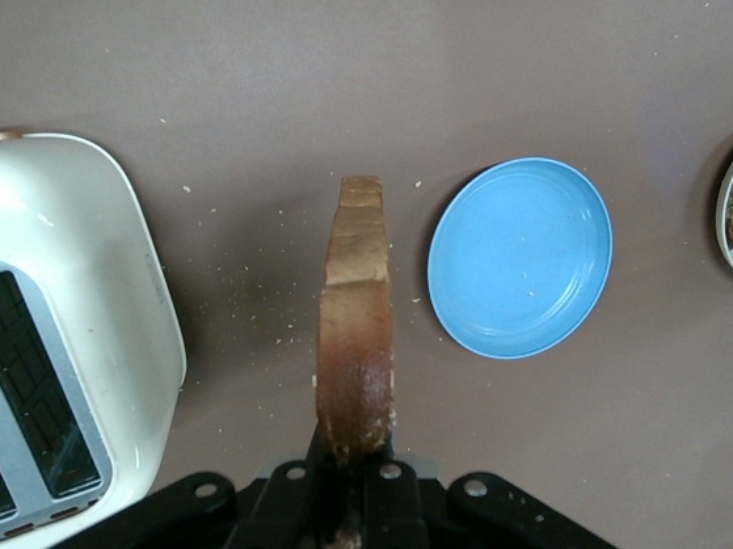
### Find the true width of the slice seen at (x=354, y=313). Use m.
0.018

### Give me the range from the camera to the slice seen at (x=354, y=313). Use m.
0.127

